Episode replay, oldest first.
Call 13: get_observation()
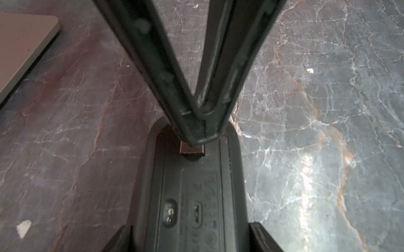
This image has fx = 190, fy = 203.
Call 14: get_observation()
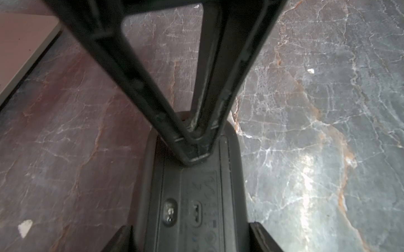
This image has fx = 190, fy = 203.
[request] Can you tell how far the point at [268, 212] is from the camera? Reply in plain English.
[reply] The photo places the point at [268, 212] at a depth of 10 centimetres.
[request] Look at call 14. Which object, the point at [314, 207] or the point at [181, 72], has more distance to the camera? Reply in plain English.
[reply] Of the two, the point at [314, 207] and the point at [181, 72], the farther is the point at [181, 72].
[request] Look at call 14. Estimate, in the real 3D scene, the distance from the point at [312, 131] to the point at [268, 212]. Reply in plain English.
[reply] Between the point at [312, 131] and the point at [268, 212], the distance is 6 centimetres.
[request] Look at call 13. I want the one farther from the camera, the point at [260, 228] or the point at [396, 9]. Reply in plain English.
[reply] Of the point at [260, 228] and the point at [396, 9], the one with the larger depth is the point at [396, 9].
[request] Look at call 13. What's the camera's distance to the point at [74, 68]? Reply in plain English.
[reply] The estimated depth of the point at [74, 68] from the camera is 16 centimetres.
